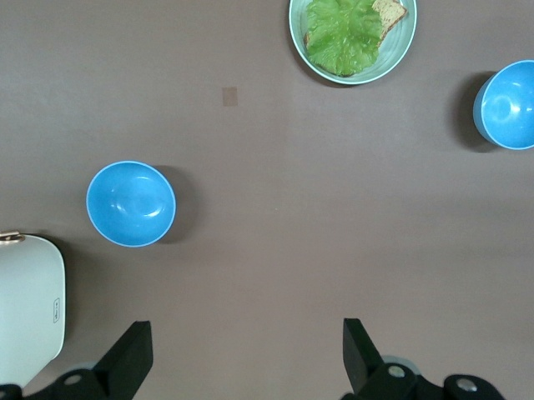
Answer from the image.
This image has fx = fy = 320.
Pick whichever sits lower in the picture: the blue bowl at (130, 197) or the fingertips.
The fingertips.
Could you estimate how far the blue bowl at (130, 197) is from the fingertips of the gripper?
44 cm.
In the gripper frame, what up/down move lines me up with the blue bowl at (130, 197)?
Up 4 cm.
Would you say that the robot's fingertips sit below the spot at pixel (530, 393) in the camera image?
No.
